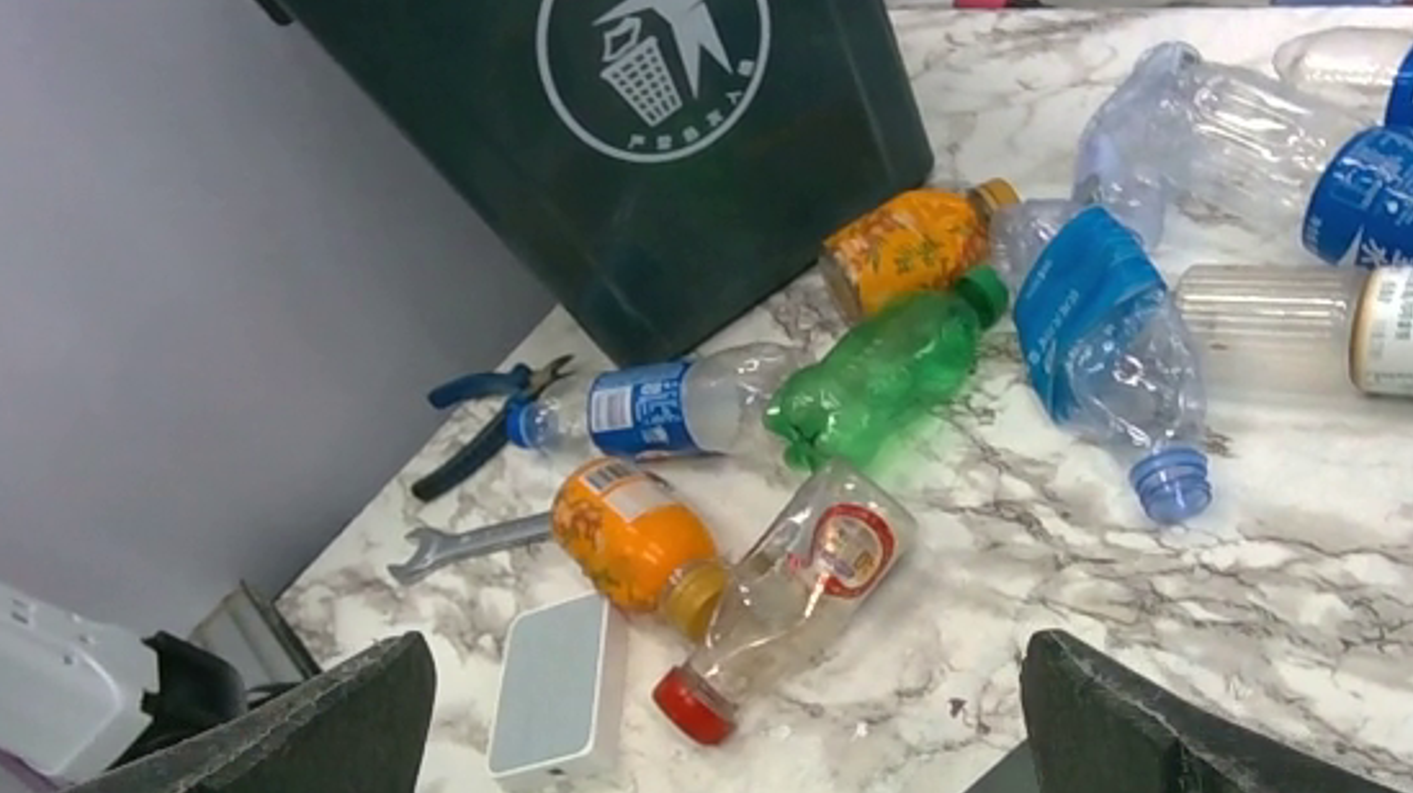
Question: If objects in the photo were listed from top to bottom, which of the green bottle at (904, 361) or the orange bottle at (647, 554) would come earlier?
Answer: the green bottle

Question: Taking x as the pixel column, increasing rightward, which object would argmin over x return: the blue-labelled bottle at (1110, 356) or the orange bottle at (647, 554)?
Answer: the orange bottle

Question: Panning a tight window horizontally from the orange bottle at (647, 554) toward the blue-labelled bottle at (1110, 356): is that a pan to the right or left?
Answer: right

